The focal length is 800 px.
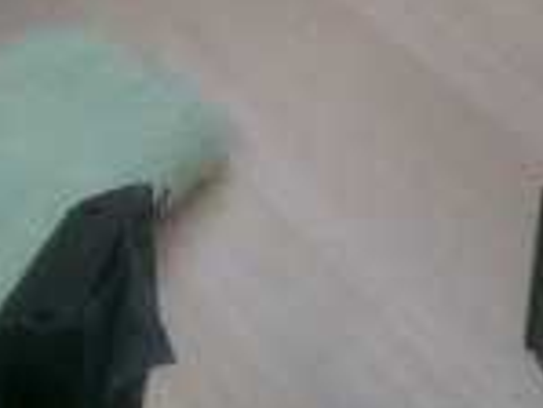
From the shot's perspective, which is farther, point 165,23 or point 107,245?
point 165,23

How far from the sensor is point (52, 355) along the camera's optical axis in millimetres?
69

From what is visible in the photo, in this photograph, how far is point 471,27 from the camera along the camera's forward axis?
0.670ft

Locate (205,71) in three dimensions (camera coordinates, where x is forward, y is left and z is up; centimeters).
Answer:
(20.0, 1.7, 3.4)

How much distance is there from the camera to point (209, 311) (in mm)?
163

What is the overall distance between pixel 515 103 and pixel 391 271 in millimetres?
56

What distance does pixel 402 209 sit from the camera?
0.175m

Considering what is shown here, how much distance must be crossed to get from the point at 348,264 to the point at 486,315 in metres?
0.030

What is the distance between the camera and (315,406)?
5.95 inches

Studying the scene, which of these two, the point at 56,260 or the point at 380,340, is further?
the point at 380,340

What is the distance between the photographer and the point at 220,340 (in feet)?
0.524

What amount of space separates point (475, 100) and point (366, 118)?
2.7cm

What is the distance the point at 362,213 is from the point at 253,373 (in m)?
0.044

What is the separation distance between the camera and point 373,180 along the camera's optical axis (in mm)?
179

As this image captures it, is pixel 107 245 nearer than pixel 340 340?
Yes

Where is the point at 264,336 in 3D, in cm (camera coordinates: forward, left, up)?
(16.0, 0.1, -2.7)

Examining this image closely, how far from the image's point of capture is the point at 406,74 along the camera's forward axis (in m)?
0.196

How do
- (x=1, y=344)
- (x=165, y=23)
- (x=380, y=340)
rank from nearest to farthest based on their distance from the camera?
(x=1, y=344) → (x=380, y=340) → (x=165, y=23)

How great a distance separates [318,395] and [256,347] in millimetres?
16

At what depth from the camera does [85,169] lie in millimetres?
161

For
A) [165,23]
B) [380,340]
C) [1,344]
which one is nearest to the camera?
[1,344]

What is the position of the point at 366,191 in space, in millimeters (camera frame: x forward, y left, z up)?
(178, -21, 3)

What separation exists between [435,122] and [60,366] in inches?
5.35
